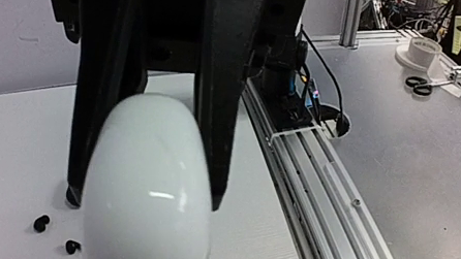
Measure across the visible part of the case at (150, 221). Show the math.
Physical span ~ 2.0 cm
Endpoints: (83, 221), (210, 221)
Apparent span = 210 - 83 = 127 px
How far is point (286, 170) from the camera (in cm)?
51.4
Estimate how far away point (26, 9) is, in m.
0.683
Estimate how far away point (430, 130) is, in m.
0.551
